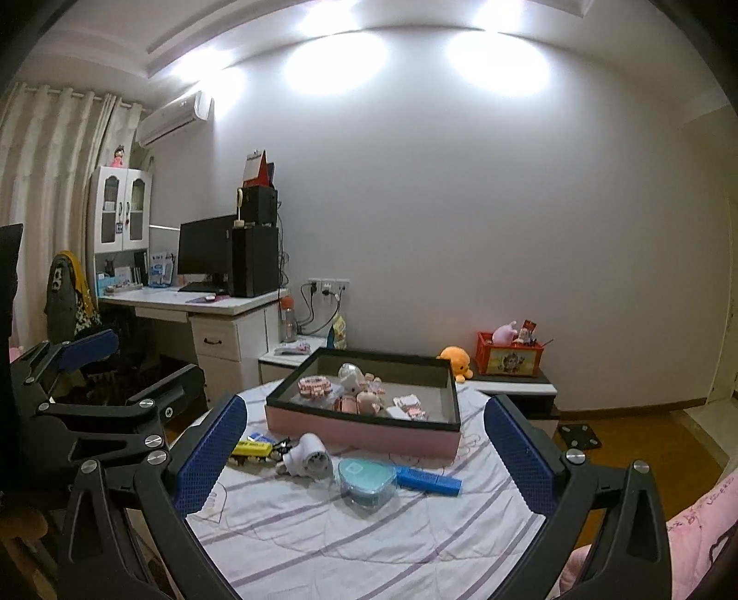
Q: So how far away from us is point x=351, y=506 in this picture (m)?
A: Approx. 0.26 m
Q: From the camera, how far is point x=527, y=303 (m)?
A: Approx. 1.37 m
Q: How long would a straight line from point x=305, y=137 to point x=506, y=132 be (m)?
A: Approx. 1.17 m
